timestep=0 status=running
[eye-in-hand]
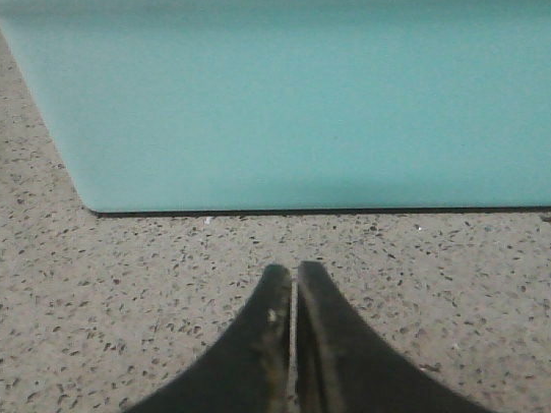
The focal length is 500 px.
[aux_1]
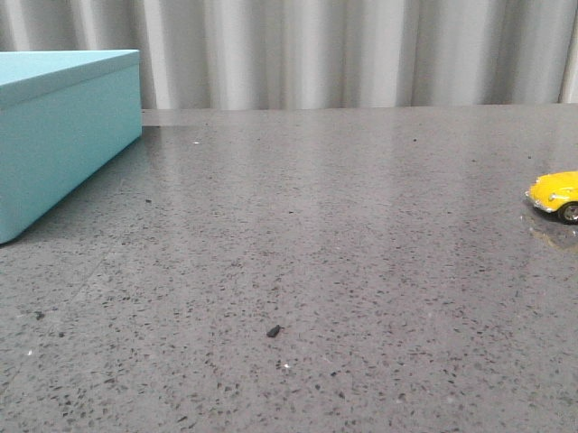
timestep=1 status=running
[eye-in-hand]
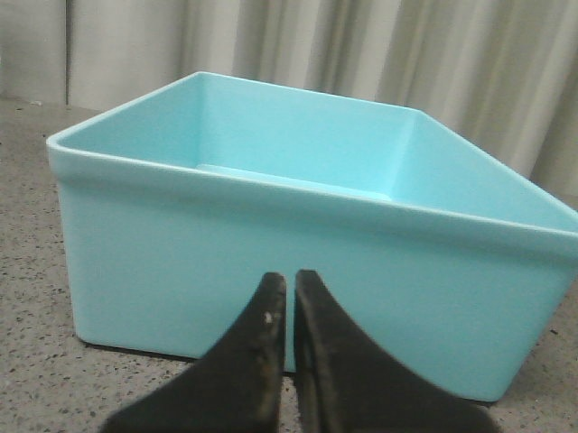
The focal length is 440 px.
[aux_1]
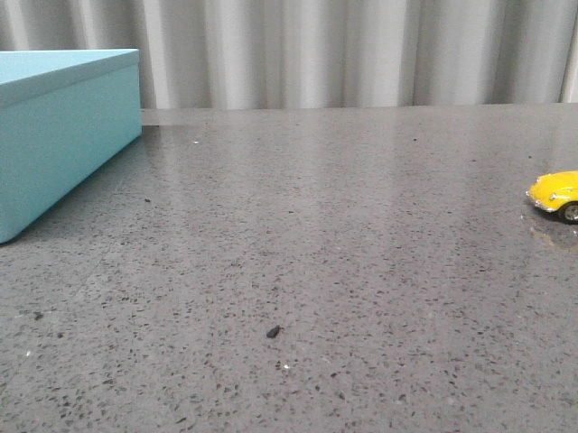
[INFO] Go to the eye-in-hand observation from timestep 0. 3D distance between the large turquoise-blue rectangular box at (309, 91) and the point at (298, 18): 26 mm.
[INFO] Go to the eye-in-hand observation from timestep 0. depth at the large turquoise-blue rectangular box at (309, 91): 175 mm.
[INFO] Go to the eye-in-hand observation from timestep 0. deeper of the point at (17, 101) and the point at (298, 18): The point at (17, 101).
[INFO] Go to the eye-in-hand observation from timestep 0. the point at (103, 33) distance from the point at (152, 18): 18 mm.
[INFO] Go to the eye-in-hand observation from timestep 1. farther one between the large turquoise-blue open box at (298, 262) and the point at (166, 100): The point at (166, 100).
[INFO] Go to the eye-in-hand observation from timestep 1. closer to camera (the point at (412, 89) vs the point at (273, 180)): The point at (273, 180).
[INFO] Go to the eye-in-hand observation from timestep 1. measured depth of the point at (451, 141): 369 mm.
